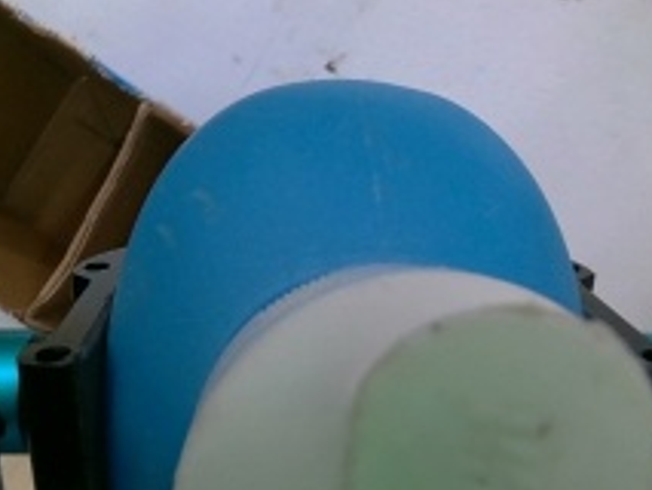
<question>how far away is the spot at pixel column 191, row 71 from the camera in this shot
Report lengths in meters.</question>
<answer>It's 0.409 meters away.</answer>
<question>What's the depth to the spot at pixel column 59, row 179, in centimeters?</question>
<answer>The depth is 40.9 centimeters.</answer>
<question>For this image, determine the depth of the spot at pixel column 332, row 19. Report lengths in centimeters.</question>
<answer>Roughly 41.2 centimeters.</answer>
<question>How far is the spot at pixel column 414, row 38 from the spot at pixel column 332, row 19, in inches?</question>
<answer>About 2.0 inches.</answer>
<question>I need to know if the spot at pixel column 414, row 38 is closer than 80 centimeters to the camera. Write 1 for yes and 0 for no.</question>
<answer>1</answer>
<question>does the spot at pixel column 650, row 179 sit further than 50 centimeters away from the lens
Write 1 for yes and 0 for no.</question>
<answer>0</answer>
